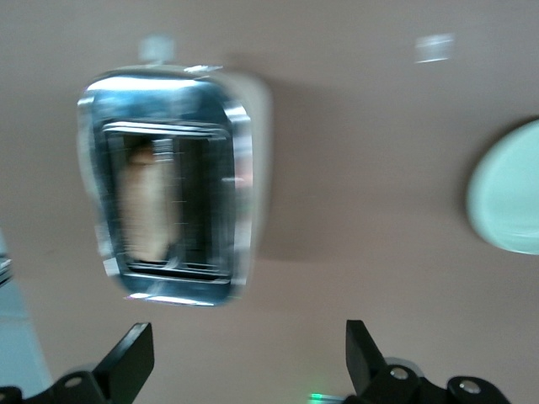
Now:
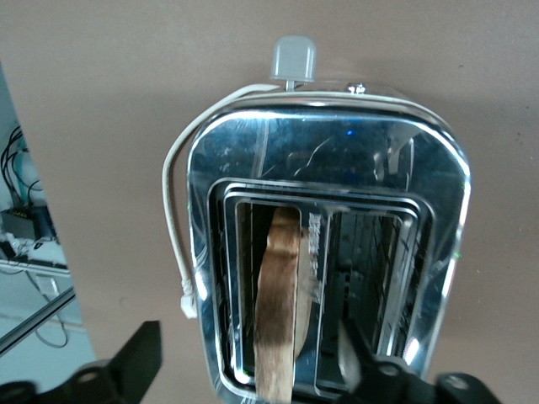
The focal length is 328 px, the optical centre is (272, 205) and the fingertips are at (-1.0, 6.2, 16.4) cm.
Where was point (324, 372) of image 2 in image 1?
[193, 260]
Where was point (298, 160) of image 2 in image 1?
[145, 105]
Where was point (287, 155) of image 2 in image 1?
[138, 102]
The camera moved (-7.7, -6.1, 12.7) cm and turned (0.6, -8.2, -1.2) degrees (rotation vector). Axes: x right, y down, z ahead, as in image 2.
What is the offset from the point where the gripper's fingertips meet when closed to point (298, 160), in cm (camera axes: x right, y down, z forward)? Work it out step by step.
In image 1: (145, 105)
Lens distortion: small
With the camera's turn undone = (145, 105) rotated by (-0.6, 8.2, 1.2) degrees = (199, 111)
Shift in x = 199 - 298 = -99 px
Pixels from centre = 199 - 272 = -73 px
Depth = (focal length · move right - pixels from centre · move ahead) / shift = (328 · (-7.7) - (-73) · 12.7) / (-99) = (-2525.6 - (-927.1)) / (-99) = -1598.5 / (-99) = 16.1 cm
Right of the camera = (x - centre x) · depth / focal length = (298 - 272) · 16.1 / 328 = 1.3 cm
Down from the camera = (y - centre y) · depth / focal length = (160 - 205) · 16.1 / 328 = -2.2 cm
From the fingertips = (right, down, depth) - fingertips = (1.3, -2.2, 16.1) - (-1.0, 6.2, 16.4) = (2.3, -8.4, -0.3) cm
Would the fingertips close on that exact spot? no
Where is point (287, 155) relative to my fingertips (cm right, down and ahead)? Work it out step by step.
In image 1: (138, 102)
Lens distortion: small
With the camera's turn undone = (138, 102) rotated by (-0.6, 8.2, 1.2) degrees = (192, 108)
Shift in x = 192 - 287 = -95 px
Pixels from centre = 192 - 272 = -80 px
Depth = (focal length · move right - pixels from centre · move ahead) / shift = (328 · (-7.7) - (-80) · 12.7) / (-95) = (-2525.6 - (-1016)) / (-95) = -1509.6 / (-95) = 15.9 cm
Right of the camera = (x - centre x) · depth / focal length = (287 - 272) · 15.9 / 328 = 0.7 cm
Down from the camera = (y - centre y) · depth / focal length = (155 - 205) · 15.9 / 328 = -2.4 cm
From the fingertips = (right, down, depth) - fingertips = (0.7, -2.4, 15.9) - (-1.0, 6.2, 16.4) = (1.7, -8.6, -0.5) cm
Would the fingertips close on that exact spot? no
